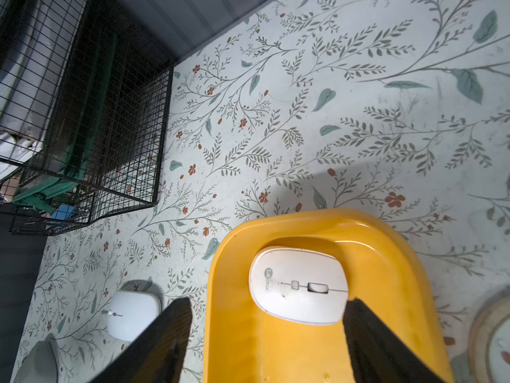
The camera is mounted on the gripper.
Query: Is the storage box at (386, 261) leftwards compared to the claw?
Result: No
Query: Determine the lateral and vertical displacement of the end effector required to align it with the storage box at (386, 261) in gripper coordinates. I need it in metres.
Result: The in-plane displacement from the gripper axis to the storage box at (386, 261) amounts to 0.099 m to the right and 0.046 m down.
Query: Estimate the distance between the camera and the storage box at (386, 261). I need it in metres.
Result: Looking through the camera, the storage box at (386, 261) is about 0.182 m away.
